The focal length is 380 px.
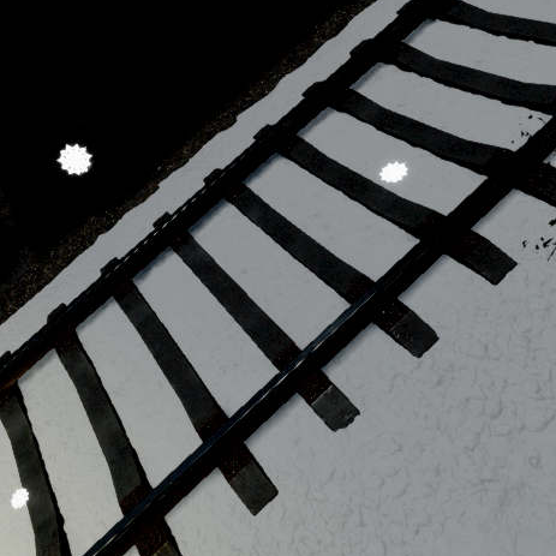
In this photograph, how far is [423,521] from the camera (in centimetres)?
222

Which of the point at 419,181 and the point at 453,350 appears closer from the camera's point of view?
the point at 453,350

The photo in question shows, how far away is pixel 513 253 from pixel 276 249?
1868 mm

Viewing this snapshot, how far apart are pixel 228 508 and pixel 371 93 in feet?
13.6

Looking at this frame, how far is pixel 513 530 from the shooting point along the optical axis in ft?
6.94

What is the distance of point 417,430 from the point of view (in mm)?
2449

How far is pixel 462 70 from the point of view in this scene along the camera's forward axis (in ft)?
12.8

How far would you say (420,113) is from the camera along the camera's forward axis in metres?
3.84

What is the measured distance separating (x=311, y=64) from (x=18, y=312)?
4.78 m

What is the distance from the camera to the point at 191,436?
2.87 m

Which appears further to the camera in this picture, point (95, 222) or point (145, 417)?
point (95, 222)

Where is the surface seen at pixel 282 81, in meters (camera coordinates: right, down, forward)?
(0.05, -2.53, 5.15)

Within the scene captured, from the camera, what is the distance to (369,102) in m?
4.07

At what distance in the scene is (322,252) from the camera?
3.33 metres

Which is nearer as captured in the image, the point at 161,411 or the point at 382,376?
the point at 382,376

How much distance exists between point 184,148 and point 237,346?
10.1 ft

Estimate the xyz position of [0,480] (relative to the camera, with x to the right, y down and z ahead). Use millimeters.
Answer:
(-2476, 1813, 3255)

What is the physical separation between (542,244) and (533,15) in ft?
8.96

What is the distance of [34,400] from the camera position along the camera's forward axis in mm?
3593

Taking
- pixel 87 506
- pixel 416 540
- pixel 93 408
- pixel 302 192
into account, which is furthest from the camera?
pixel 302 192

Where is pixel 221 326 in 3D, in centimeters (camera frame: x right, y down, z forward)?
(-50, 43, 334)

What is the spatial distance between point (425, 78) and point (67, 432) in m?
4.83

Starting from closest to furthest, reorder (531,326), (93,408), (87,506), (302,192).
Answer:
1. (531,326)
2. (87,506)
3. (93,408)
4. (302,192)
